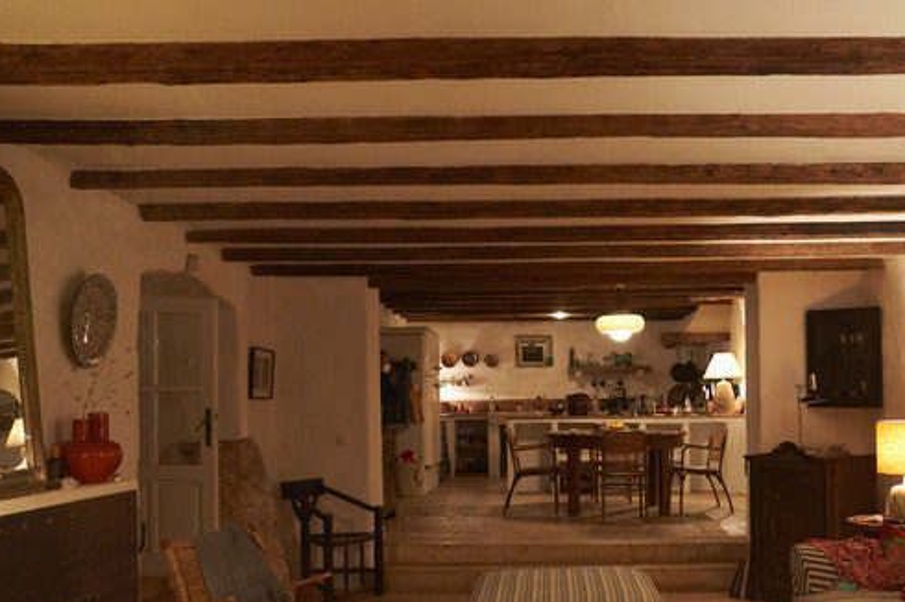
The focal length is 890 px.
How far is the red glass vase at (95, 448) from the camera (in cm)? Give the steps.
Edge pixels: (92, 412), (92, 485)
True span ≈ 32.3 cm
Span in the image = 485 − 412 = 73 px
Distance = focal length × true span / span in the image = 890 × 32.3 / 73 = 393.8 cm
